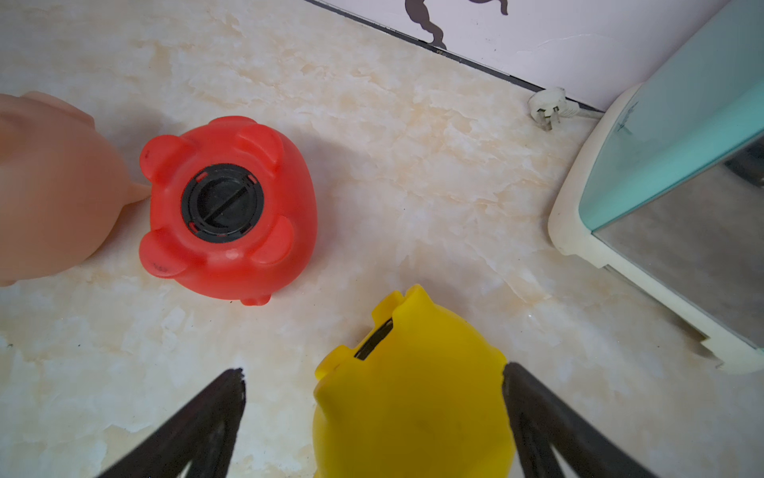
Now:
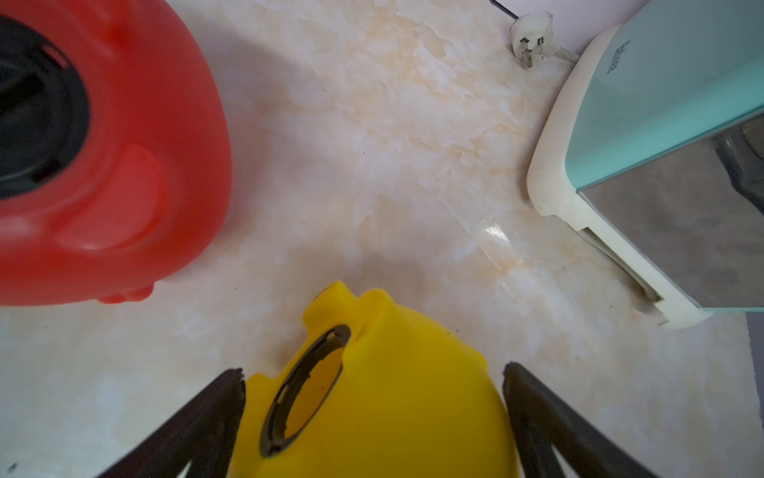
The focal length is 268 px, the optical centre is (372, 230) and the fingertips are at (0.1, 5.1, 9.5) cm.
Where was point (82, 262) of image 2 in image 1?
[254, 271]
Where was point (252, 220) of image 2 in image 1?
[326, 258]
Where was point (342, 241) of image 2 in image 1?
[387, 274]
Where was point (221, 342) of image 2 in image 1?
[304, 341]
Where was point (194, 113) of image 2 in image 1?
[303, 197]
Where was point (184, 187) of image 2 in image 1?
[299, 234]
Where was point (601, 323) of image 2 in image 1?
[647, 362]
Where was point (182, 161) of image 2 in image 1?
[298, 222]
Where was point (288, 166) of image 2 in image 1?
[350, 221]
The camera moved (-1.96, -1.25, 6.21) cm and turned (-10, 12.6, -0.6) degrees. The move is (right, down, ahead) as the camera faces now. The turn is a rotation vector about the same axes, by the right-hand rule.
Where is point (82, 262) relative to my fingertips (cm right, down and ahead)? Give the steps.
Same point in image 1: (254, 271)
Lens distortion: small
Without the rotation = (254, 271) rotated by (10, -12.6, 0.6) degrees = (176, 224)
Parallax in x = 176 - 82 = 94 px
Pixels from centre = 176 - 372 = -196 px
Depth = (focal length * move right - pixels from centre * move ahead) / parallax = (268 * (-1.96) - (-196) * 6.21) / 94 = (-525.28 - (-1217.16)) / 94 = 691.88 / 94 = 7.4 cm
Right of the camera = (x - centre x) * depth / focal length = (82 - 372) * 7.4 / 268 = -8.0 cm
Down from the camera = (y - centre y) * depth / focal length = (262 - 230) * 7.4 / 268 = 0.9 cm
Offset = (right, down, depth) - fingertips = (-8.0, 0.9, 7.4) - (0.1, 5.1, 9.5) = (-8.1, -4.2, -2.1) cm
Would the fingertips close on that exact spot? no
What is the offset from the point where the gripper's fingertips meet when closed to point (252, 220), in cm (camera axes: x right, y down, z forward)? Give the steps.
Same point in image 1: (326, 258)
Lens distortion: small
Without the rotation = (326, 258) rotated by (10, -12.6, 0.6) degrees = (262, 210)
Parallax in x = 262 - 252 = 10 px
Pixels from centre = 262 - 372 = -110 px
Depth = (focal length * move right - pixels from centre * move ahead) / parallax = (268 * (-1.96) - (-110) * 6.21) / 10 = (-525.28 - (-683.1)) / 10 = 157.82 / 10 = 15.8 cm
Right of the camera = (x - centre x) * depth / focal length = (252 - 372) * 15.8 / 268 = -7.1 cm
Down from the camera = (y - centre y) * depth / focal length = (220 - 230) * 15.8 / 268 = -0.6 cm
Offset = (right, down, depth) - fingertips = (-7.1, -0.6, 15.8) - (0.1, 5.1, 9.5) = (-7.2, -5.7, 6.3) cm
Would the fingertips close on that exact spot? no
